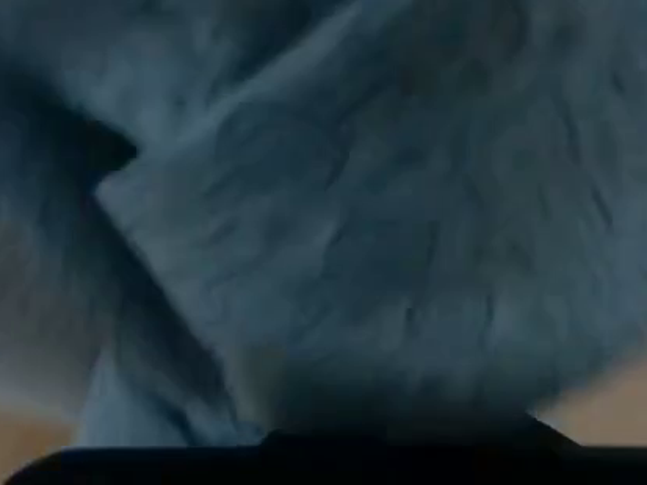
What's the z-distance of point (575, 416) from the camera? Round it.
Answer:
14 cm
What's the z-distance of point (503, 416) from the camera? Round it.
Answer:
6 cm
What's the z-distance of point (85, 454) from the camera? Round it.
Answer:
4 cm
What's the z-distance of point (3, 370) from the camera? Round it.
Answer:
13 cm
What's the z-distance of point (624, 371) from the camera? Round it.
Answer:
15 cm
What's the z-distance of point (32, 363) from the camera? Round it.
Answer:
13 cm
